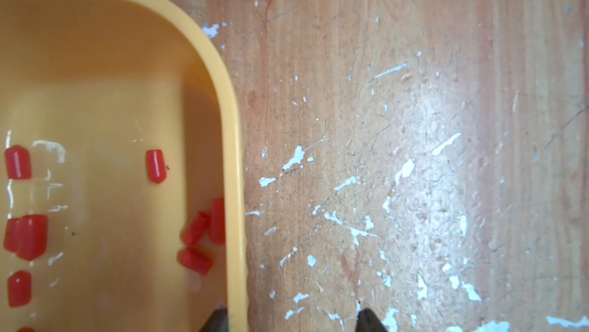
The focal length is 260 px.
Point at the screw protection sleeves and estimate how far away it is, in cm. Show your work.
Position in the image: (156, 166)
Opposite edges: (153, 150), (158, 183)
Apparent span = sqrt((158 - 153)^2 + (183 - 150)^2) = 33 px
Real span: about 1.8 cm
Distance from the camera = focal length * real span / apparent span = 260 * 1.8 / 33 = 14.2 cm
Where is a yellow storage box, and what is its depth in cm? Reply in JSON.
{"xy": [232, 133], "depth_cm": 8.3}
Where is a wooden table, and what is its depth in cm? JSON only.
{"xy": [433, 113], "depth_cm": 14.8}
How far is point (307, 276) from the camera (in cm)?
15.0
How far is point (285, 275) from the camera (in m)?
0.15
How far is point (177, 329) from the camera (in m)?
0.15
